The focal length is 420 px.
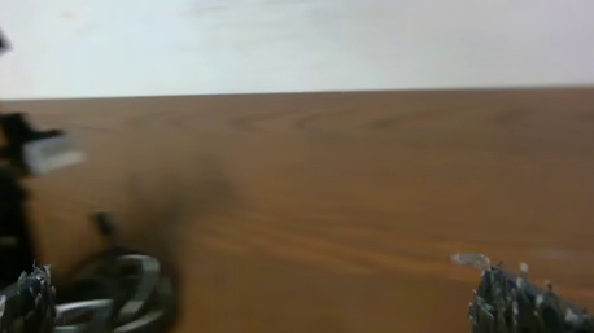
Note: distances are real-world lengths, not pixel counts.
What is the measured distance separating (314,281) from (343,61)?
0.363 m

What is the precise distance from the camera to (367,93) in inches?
23.73

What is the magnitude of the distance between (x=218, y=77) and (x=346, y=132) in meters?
0.268

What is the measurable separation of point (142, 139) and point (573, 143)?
519 mm

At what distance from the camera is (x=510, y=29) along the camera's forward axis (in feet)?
1.687

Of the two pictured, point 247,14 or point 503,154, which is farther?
point 247,14

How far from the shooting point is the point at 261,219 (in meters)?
0.397

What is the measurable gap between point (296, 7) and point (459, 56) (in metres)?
0.222

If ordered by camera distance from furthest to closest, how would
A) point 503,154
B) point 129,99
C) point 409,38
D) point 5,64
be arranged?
point 5,64
point 129,99
point 409,38
point 503,154

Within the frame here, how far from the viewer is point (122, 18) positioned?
2.237 feet

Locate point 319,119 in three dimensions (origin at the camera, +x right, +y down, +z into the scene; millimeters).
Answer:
(28, -62, 558)

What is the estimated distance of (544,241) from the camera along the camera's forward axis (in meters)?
0.328

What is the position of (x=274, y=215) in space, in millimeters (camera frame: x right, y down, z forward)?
(-22, 46, 399)

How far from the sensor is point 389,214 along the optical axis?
37.8cm

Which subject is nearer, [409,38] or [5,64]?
[409,38]

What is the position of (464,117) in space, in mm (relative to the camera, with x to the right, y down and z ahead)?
(192, -57, 504)

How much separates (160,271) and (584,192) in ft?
1.150

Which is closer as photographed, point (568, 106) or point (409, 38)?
point (568, 106)

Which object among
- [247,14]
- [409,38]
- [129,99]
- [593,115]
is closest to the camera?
[593,115]

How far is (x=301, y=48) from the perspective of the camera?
0.605m

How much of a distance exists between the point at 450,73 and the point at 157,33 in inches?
17.86

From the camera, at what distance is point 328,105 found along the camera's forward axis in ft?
1.930

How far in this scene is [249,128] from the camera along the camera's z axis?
56.7 centimetres
